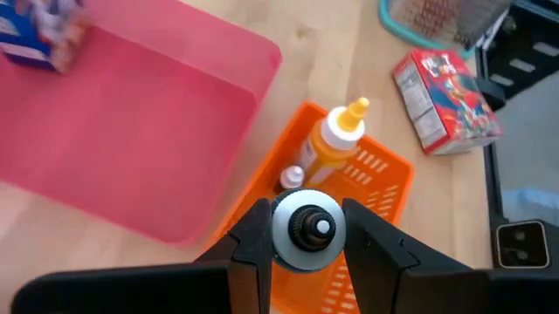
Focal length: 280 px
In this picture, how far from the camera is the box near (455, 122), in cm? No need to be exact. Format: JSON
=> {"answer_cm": 29}
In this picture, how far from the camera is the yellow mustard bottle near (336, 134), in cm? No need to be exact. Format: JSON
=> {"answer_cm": 19}
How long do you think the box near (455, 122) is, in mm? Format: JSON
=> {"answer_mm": 126}
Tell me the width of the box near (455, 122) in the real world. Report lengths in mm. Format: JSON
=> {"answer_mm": 83}
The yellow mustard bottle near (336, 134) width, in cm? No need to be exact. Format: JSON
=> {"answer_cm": 3}
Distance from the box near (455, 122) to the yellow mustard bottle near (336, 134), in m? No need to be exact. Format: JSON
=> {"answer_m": 0.18}
